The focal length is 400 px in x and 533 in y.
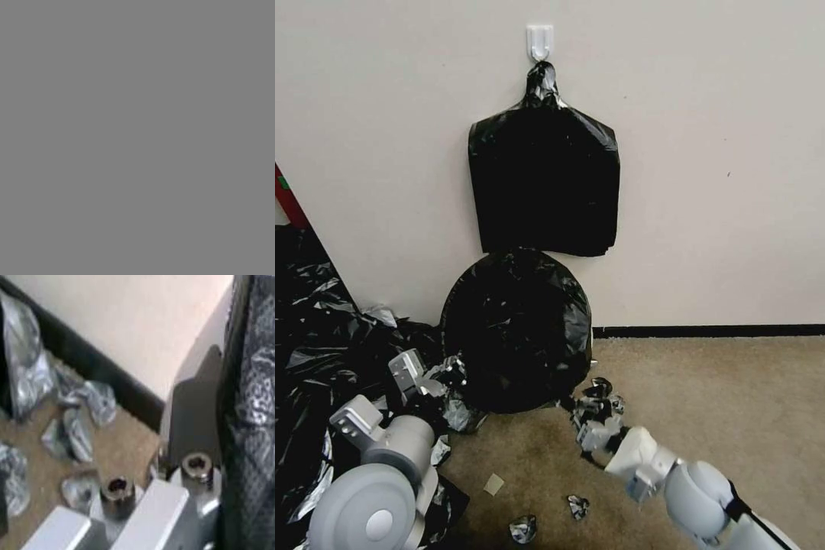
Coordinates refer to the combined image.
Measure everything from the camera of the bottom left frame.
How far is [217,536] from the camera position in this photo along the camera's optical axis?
0.100 meters

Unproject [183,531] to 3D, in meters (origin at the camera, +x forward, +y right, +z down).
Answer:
(0.088, 0.010, 0.019)

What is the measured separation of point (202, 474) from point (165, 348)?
48.8cm

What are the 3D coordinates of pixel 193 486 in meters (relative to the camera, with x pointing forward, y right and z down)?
(0.100, 0.014, 0.014)

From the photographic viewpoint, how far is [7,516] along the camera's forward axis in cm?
46.9

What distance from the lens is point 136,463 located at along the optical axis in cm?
63.3

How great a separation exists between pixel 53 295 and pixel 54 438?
0.148 m

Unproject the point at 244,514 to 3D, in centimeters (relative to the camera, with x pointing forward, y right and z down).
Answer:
(9.5, 2.6, 1.8)

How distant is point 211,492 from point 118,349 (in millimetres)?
510

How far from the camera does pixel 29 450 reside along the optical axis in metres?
0.542

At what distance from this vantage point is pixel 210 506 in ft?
0.317

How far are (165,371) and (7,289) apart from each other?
0.238 meters

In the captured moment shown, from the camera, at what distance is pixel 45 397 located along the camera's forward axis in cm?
54.3

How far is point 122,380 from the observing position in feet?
2.059

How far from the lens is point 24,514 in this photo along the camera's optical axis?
0.512 meters

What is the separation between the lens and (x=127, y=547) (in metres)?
0.080

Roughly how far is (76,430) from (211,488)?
49.8 centimetres
